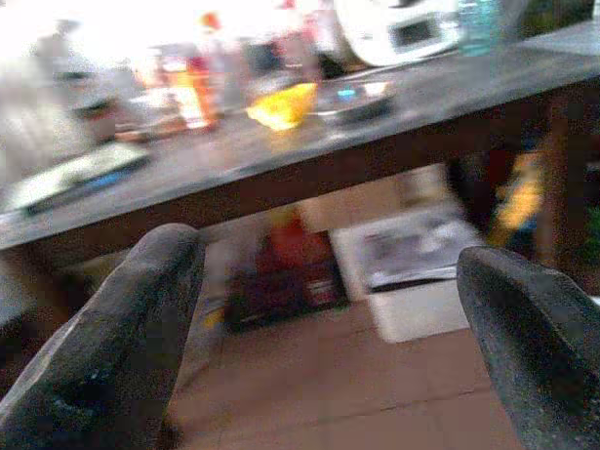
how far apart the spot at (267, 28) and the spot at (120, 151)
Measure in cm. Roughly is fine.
The distance is about 56 cm.
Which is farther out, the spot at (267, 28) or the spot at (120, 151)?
I'd go with the spot at (267, 28).
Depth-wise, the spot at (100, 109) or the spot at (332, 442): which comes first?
That would be the spot at (332, 442).
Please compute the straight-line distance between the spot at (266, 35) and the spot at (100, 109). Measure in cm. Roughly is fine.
Approximately 52 cm.
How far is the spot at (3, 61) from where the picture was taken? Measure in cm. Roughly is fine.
That's 114 cm.
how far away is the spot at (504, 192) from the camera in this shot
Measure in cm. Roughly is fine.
Depth: 106 cm.
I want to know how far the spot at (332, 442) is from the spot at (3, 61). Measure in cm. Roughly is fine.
I get 137 cm.
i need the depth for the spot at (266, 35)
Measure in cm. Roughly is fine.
Roughly 114 cm from the viewpoint.
